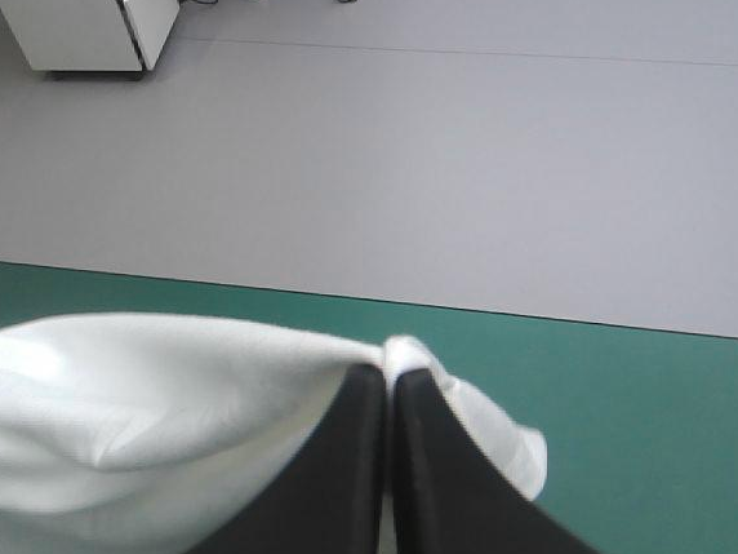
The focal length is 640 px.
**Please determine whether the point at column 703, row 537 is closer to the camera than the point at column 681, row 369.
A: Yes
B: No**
A: Yes

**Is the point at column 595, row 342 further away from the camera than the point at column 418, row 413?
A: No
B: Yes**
B: Yes

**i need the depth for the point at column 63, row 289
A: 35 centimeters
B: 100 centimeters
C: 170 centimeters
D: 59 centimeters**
D: 59 centimeters

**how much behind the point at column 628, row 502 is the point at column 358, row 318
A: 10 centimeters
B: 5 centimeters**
A: 10 centimeters

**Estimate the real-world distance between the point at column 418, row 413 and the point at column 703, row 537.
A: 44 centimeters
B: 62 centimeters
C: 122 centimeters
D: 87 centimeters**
A: 44 centimeters

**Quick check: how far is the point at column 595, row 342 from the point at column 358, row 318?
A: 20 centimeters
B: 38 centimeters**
A: 20 centimeters

